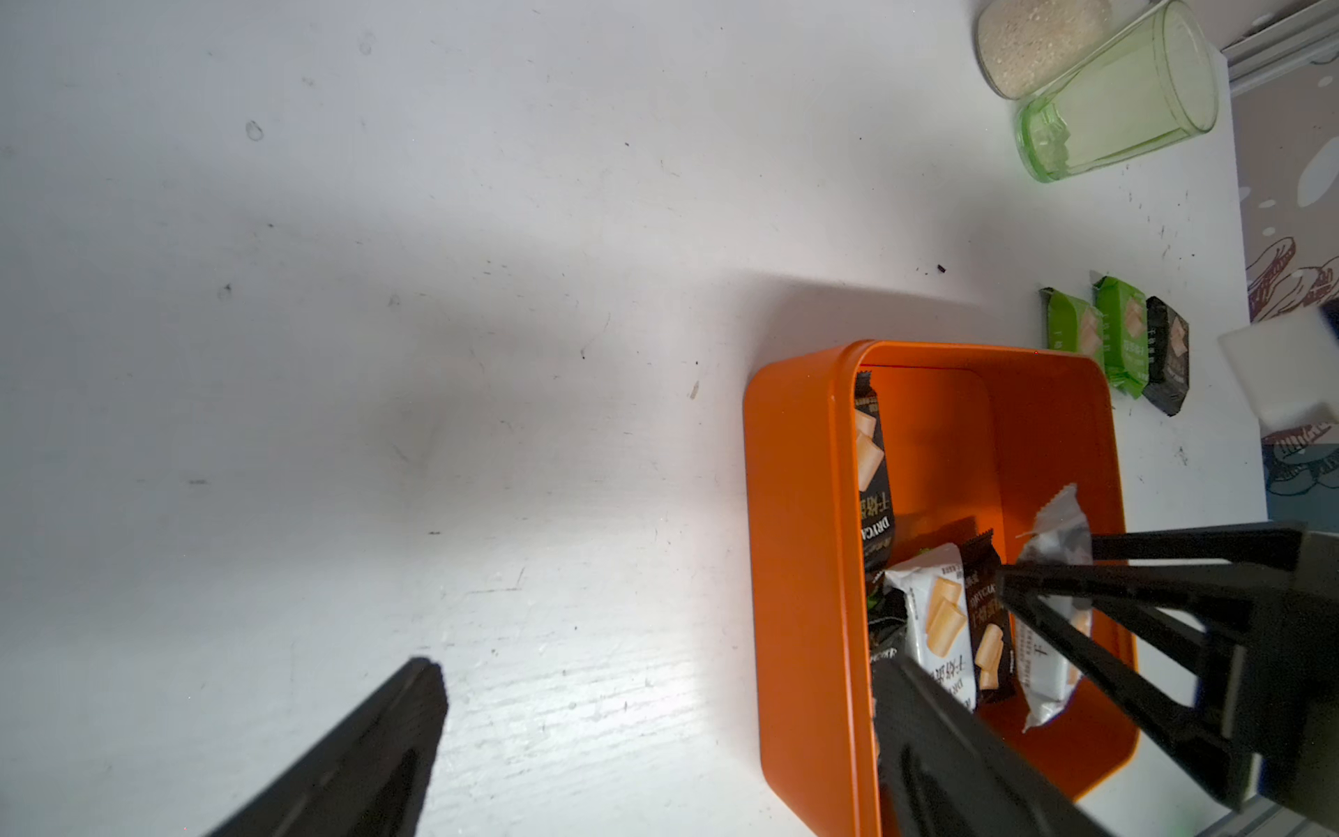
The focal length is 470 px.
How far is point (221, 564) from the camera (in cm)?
13.3
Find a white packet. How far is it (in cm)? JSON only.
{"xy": [927, 577], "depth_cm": 20.7}
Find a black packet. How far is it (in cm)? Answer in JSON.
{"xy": [1169, 329], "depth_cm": 37.5}
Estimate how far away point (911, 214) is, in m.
0.27
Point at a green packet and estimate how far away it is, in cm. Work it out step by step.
Position in the image: (1123, 306)
Opposite edges: (1117, 279), (1133, 397)
Size in pixels = √((1133 − 1117)² + (397 − 279)²) = 119 px
Real size ≈ 8.4 cm
Depth = focal length × real size ÷ size in pixels = 470 × 8.4 ÷ 119 = 33.2 cm
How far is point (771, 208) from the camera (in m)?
0.23
